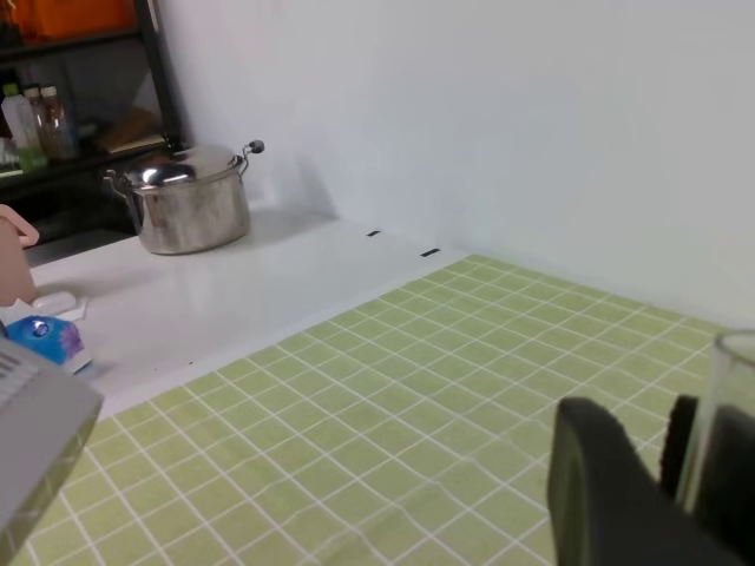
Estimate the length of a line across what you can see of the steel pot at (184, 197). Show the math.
Real size ≈ 16.0 cm
Opposite edges: (183, 151), (198, 250)
Size in the image = √((198 - 183)² + (250 - 151)²) = 100 px
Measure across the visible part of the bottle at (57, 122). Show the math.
Real size ≈ 15.7 cm
Opposite edges: (50, 86), (64, 159)
Size in the image = √((64 - 50)² + (159 - 86)²) = 74 px
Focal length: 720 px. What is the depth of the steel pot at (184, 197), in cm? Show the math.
Depth = focal length × real size / size in the image = 720 × 16.0 / 100 = 115.2 cm
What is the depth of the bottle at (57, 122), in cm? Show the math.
Depth = focal length × real size / size in the image = 720 × 15.7 / 74 = 152.8 cm
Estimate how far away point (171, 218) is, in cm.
112.1
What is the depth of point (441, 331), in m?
0.799
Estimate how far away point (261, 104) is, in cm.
129.7
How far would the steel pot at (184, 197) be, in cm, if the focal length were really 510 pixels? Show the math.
Depth = focal length × real size / size in the image = 510 × 16.0 / 100 = 81.6 cm
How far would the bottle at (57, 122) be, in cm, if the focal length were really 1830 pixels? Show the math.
Depth = focal length × real size / size in the image = 1830 × 15.7 / 74 = 388.3 cm
